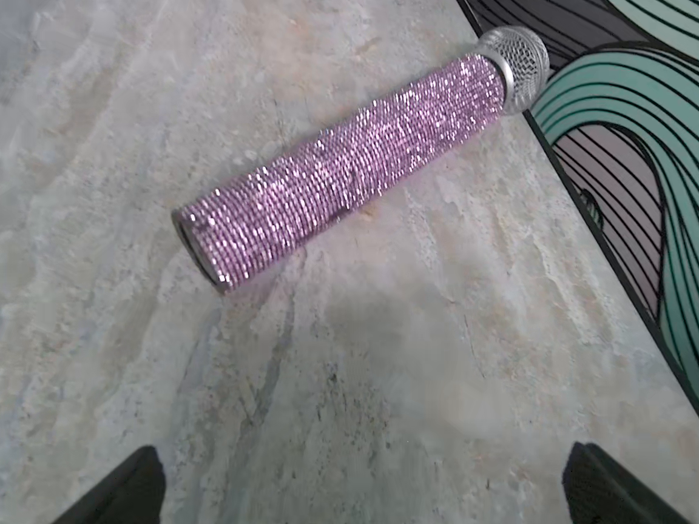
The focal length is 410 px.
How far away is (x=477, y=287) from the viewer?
211 mm

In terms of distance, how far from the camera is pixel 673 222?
273 millimetres

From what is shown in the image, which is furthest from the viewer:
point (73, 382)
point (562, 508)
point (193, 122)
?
point (193, 122)

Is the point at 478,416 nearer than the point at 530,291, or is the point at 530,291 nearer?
the point at 478,416

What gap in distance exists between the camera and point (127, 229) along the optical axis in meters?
0.177

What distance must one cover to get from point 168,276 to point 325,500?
10.2cm

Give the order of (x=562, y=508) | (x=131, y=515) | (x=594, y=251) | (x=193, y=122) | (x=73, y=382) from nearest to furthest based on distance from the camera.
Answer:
(x=131, y=515)
(x=73, y=382)
(x=562, y=508)
(x=193, y=122)
(x=594, y=251)

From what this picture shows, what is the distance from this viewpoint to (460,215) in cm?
22.7

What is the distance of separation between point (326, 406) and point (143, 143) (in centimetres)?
14.1

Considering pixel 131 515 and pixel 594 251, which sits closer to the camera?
pixel 131 515

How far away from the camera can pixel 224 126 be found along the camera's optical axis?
0.211 m

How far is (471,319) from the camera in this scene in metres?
0.203

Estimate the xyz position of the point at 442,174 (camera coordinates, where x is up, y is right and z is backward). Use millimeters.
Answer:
(48, 55, -237)

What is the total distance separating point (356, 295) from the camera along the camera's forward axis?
192mm

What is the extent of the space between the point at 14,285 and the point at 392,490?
15.9 centimetres

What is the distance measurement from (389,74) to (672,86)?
188 mm

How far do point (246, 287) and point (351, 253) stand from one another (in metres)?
0.052

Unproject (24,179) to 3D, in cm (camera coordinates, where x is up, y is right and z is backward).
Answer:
(3.3, -13.5, -17.4)

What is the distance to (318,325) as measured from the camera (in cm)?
18.1

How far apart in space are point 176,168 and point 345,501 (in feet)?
0.499

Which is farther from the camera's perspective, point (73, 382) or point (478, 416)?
point (478, 416)

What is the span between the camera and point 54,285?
0.530 feet

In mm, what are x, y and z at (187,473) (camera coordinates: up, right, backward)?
(-68, -55, -148)
